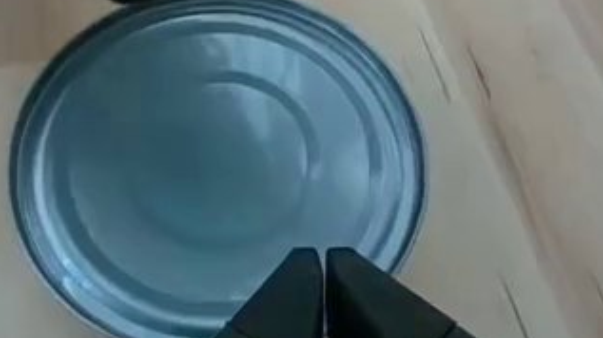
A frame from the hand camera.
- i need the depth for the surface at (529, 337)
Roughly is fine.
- 15cm
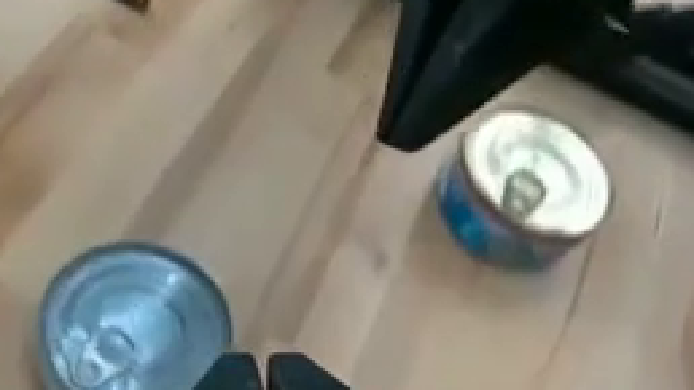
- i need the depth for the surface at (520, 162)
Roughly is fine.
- 49cm
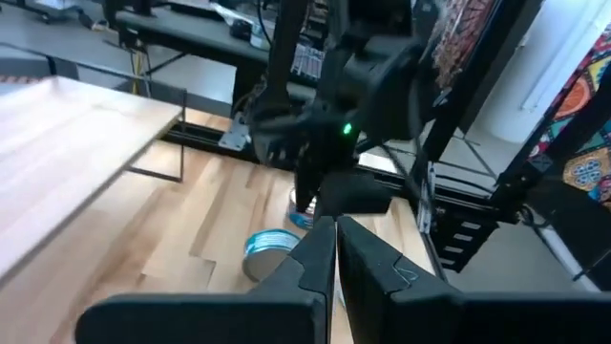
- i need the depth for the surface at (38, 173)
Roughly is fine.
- 30cm
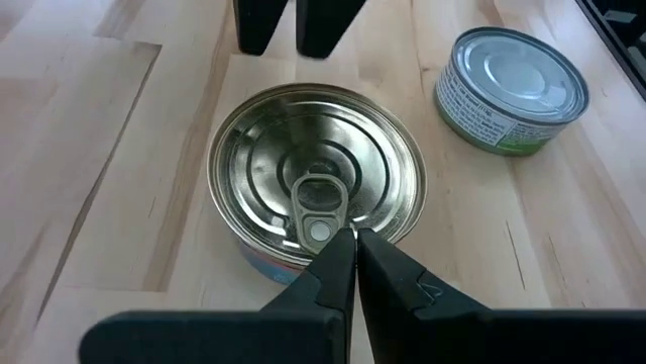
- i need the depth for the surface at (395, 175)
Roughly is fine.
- 13cm
